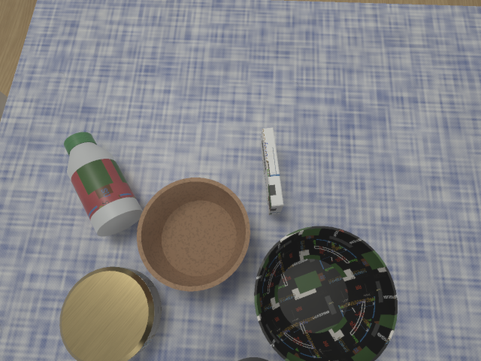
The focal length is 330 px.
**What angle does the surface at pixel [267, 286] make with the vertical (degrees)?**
29°

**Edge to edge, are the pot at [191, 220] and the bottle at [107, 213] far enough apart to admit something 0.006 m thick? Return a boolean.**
true

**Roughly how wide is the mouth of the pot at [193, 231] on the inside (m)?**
0.096 m

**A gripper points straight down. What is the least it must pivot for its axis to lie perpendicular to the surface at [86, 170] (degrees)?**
1°

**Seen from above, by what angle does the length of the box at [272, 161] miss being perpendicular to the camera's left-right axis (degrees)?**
2°

